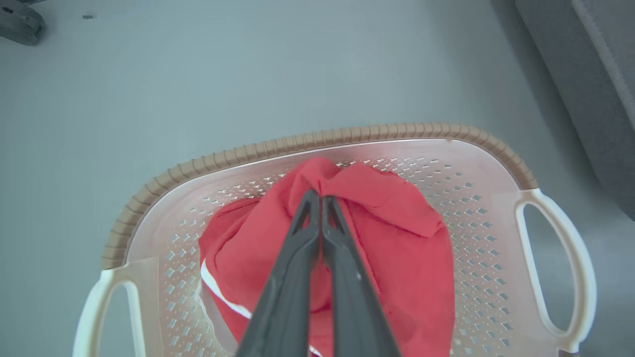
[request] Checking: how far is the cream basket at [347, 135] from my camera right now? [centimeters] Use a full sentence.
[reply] The distance from the camera to the cream basket at [347, 135] is 16.7 cm.
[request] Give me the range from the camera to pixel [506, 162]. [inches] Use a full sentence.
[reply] Pixel [506, 162] appears at a camera distance of 7.0 in.
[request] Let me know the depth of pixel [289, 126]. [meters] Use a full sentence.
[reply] In this image, the depth of pixel [289, 126] is roughly 0.316 m.
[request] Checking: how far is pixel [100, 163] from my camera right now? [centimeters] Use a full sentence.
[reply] In camera coordinates, pixel [100, 163] has a depth of 28.9 cm.
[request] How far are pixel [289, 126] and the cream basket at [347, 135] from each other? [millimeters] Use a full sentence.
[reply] The distance separating pixel [289, 126] and the cream basket at [347, 135] is roughly 166 mm.
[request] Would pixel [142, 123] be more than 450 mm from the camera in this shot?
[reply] No.
